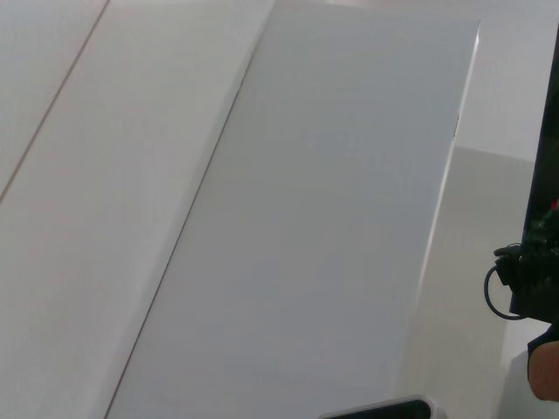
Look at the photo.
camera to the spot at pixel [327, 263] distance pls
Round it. 81 centimeters
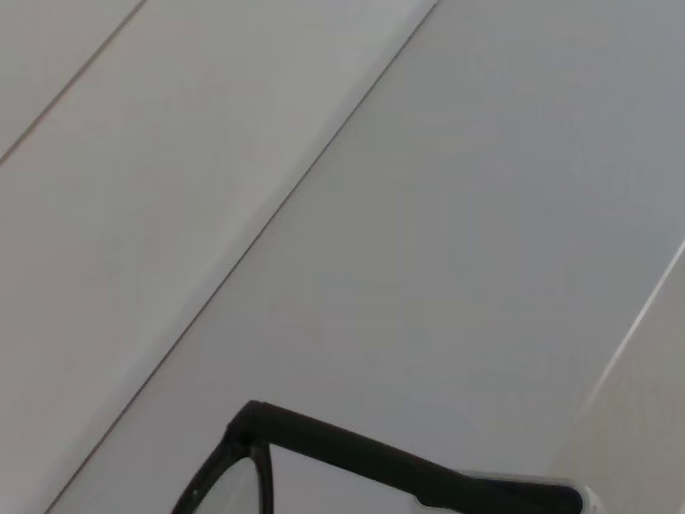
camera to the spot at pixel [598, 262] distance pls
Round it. 81 centimeters
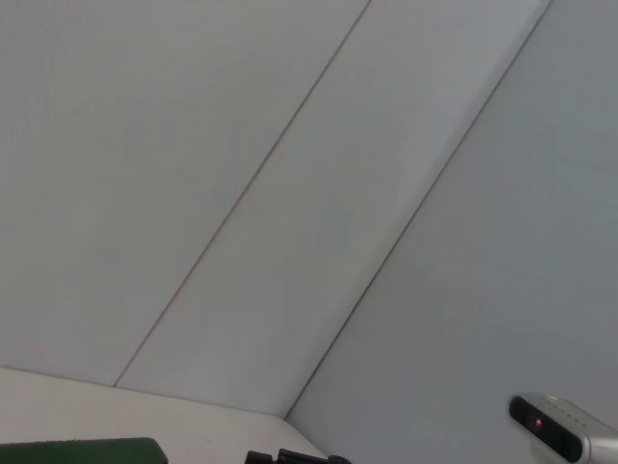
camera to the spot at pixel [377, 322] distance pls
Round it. 90 centimeters
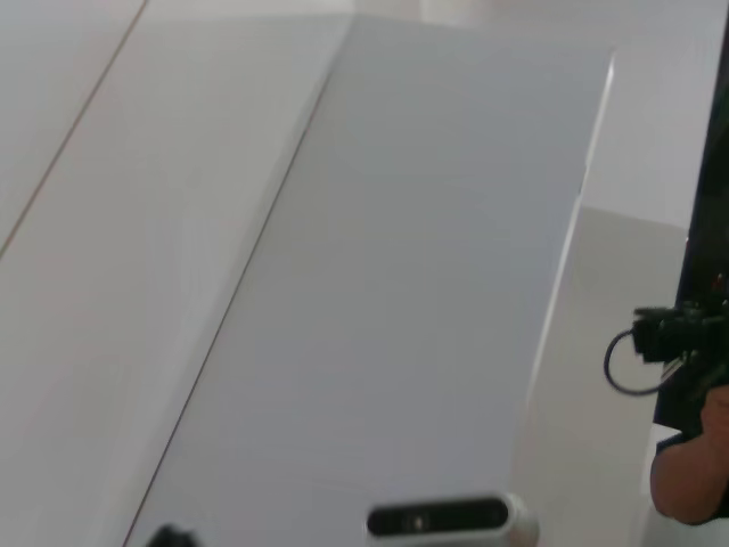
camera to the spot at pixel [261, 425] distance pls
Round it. 82 centimeters
